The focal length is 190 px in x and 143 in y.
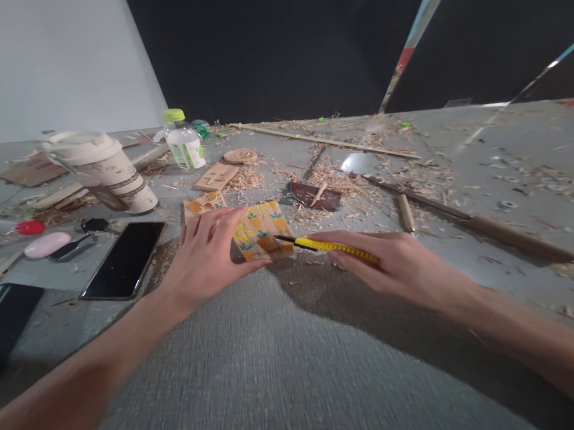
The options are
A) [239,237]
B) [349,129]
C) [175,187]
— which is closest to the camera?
[239,237]

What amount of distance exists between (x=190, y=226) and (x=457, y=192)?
512 millimetres

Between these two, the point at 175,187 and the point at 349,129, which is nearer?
the point at 175,187

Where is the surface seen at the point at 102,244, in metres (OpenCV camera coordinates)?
(-0.330, 0.071, 0.283)

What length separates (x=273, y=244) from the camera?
28.0 centimetres

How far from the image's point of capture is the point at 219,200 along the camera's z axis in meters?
0.359

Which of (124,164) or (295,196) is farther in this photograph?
(295,196)

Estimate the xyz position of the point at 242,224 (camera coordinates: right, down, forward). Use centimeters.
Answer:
(-6.6, 1.8, 27.1)

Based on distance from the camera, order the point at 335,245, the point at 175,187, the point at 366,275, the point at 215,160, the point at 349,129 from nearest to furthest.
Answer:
1. the point at 366,275
2. the point at 335,245
3. the point at 175,187
4. the point at 215,160
5. the point at 349,129

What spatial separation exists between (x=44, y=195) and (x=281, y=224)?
57.1 cm

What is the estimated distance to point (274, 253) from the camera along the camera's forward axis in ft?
0.920

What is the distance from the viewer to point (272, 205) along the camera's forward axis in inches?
11.44

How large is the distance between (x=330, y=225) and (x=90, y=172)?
0.384 meters

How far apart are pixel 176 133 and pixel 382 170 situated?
0.474 m

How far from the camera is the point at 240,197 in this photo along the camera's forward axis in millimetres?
386

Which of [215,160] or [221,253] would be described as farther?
[215,160]

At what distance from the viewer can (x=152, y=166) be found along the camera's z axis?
449 millimetres

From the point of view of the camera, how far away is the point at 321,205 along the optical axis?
381 mm

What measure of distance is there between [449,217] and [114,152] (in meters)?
0.559

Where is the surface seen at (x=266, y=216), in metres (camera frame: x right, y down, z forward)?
(-0.032, 0.003, 0.285)

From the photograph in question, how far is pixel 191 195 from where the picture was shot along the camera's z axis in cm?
38.0

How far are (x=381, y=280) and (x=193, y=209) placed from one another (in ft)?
1.038

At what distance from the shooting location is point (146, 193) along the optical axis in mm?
310
